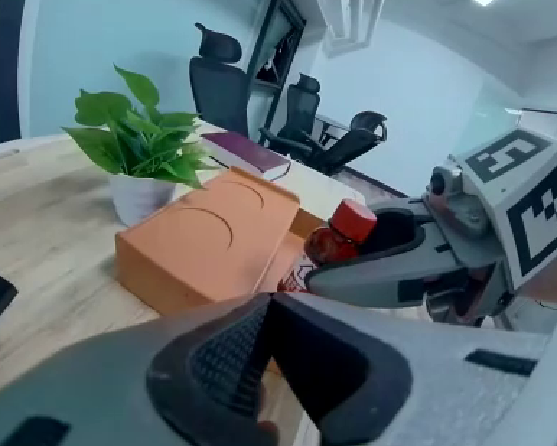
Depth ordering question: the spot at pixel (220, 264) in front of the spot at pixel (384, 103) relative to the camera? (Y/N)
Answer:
Y
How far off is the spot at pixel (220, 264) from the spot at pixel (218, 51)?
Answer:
1080 mm
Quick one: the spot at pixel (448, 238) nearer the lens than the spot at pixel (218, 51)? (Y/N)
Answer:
Y
